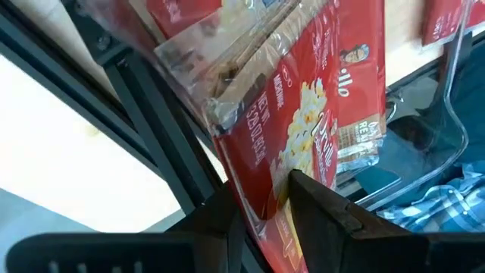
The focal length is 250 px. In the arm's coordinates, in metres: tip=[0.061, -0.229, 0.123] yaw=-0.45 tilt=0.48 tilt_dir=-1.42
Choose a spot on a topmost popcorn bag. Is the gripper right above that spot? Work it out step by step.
Topmost popcorn bag: pixel (311, 120)
Going straight down, the gripper lands at: (267, 181)
Offset right in the image ≈ 0.031 m
Offset up in the image ≈ 0.012 m
Image right, in the arm's axes = (cos(yaw), sin(yaw)) = (cos(-0.45), sin(-0.45)) = (0.900, -0.435)
Image up, in the arm's axes = (-sin(yaw), cos(yaw)) = (0.435, 0.900)
Move = offset right × image right + offset up × image up = 0.031 × (0.900, -0.435) + 0.012 × (0.435, 0.900) = (0.033, -0.003) m
Goal = tip + move = (0.061, -0.229) + (0.033, -0.003) = (0.094, -0.232) m
Length of the move = √(0.033² + (-0.003)²) = 0.033 m
Lined up (within 0.02 m)? 0.033 ≥ 0.02, so no
